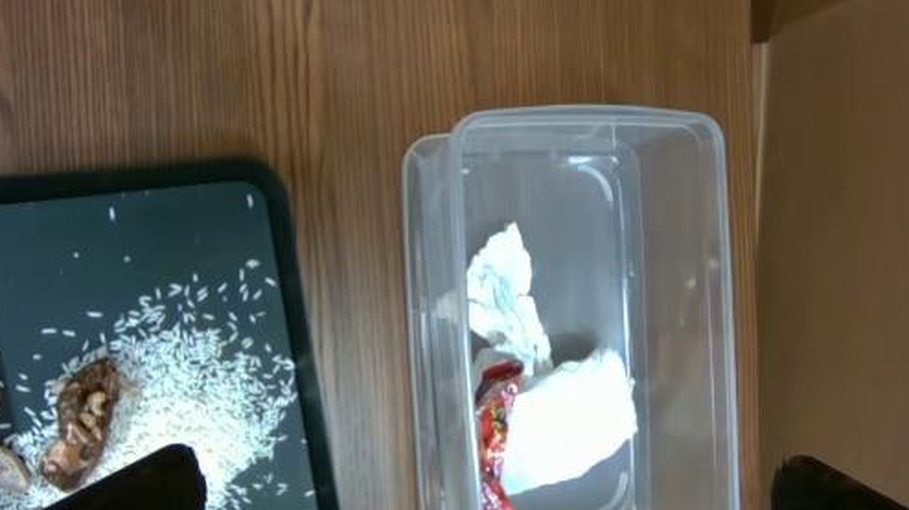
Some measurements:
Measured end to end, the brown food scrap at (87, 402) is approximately 7.0 cm.
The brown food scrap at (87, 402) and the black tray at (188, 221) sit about 11.2 cm from each other.
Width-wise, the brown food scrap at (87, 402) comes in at 2.7 cm.
